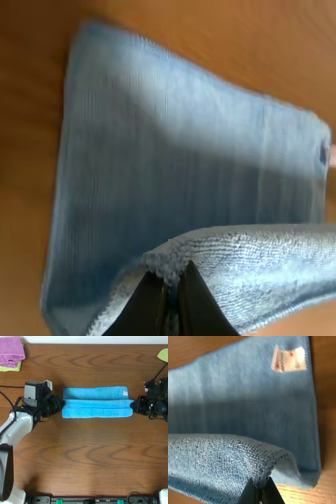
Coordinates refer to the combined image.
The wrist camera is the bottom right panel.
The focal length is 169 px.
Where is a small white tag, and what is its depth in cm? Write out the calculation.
Location: (288, 358)
Endpoints: (289, 350), (289, 371)
Size in the image = 371 - 350 = 21 px
True size ≈ 2.1 cm
Depth = focal length · true size / size in the image = 169 · 2.1 / 21 = 16.9 cm
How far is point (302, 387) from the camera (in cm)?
15.9
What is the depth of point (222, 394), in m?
0.21
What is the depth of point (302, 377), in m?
0.16
